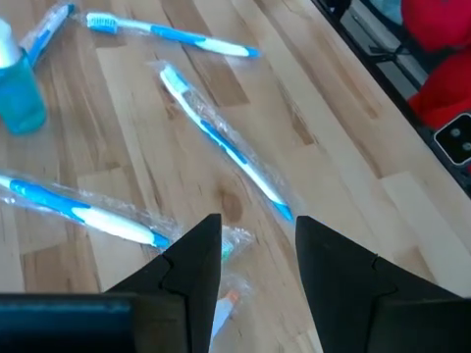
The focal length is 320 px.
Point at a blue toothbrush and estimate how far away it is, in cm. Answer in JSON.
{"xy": [105, 23], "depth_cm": 32.8}
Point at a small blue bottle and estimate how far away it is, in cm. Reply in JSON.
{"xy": [5, 70], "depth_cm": 20.0}
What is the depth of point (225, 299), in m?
0.220
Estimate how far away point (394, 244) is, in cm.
28.1
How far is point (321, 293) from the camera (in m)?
0.083
